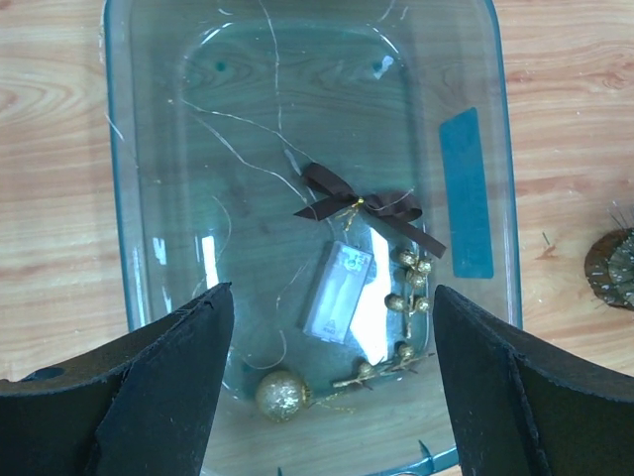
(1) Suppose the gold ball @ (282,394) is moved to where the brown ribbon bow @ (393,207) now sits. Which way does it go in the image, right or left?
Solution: right
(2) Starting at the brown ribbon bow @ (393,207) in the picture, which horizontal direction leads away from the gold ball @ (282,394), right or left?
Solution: right
